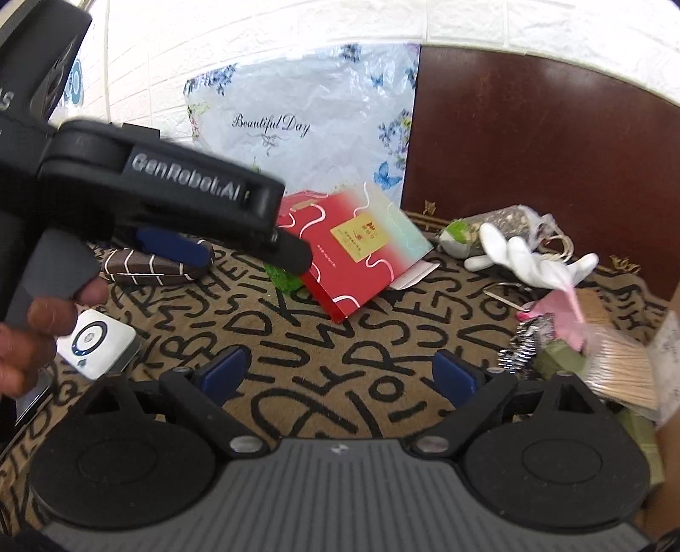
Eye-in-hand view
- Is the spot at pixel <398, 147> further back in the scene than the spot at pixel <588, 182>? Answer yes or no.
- Yes.
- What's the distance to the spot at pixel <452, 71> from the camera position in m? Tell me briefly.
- About 0.290 m.
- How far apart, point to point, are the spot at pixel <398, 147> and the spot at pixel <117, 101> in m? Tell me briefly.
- The distance is about 0.916 m.
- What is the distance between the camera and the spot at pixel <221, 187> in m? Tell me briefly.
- About 0.096 m from the camera.
